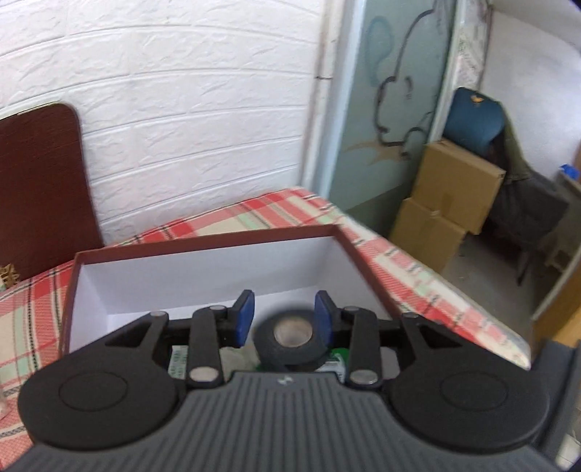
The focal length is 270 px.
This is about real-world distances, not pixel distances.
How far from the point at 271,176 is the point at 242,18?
1.092 feet

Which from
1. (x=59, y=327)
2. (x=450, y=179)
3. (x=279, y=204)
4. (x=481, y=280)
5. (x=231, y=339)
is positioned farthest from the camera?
(x=481, y=280)

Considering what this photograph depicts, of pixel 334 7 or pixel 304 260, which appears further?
pixel 334 7

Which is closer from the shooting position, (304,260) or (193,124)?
(304,260)

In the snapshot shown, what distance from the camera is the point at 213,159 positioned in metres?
0.45

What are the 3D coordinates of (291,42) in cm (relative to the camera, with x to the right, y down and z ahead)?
(1.6, -35.5, 41.3)

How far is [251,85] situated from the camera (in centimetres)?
41.8

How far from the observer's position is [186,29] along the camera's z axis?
286 millimetres

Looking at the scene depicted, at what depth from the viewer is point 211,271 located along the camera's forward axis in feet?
0.85

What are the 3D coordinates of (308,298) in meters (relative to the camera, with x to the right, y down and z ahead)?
(0.031, 0.077, 0.320)

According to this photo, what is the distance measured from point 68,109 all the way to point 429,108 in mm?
1220

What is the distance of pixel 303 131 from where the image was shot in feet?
1.86

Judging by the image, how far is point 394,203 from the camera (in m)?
1.15

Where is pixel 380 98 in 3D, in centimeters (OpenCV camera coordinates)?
(27.7, -38.7, 67.3)

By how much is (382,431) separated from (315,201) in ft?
1.59

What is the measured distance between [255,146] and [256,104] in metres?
0.08

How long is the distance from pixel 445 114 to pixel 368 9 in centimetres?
83.1

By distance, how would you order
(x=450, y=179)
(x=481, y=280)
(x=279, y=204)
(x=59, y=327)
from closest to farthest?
1. (x=59, y=327)
2. (x=279, y=204)
3. (x=450, y=179)
4. (x=481, y=280)

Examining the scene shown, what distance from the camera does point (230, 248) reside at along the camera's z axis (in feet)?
0.82

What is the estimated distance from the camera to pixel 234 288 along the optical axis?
0.943 ft

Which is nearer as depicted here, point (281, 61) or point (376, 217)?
point (281, 61)

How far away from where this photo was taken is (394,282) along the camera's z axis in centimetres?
35.6

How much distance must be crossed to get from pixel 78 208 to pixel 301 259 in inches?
12.07
